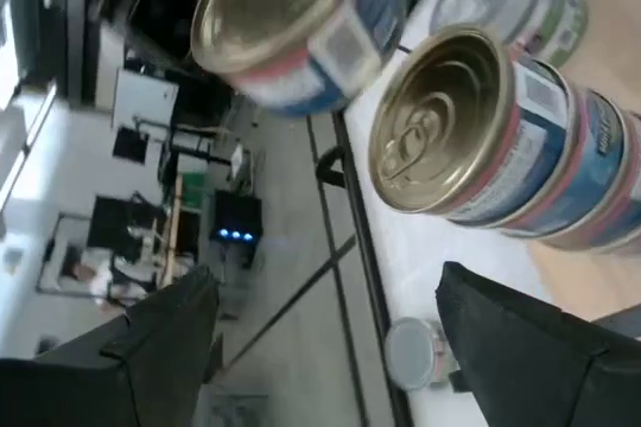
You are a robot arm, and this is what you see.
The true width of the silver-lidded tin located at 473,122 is 9 centimeters.
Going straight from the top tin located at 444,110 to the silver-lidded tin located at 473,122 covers 2 centimeters.
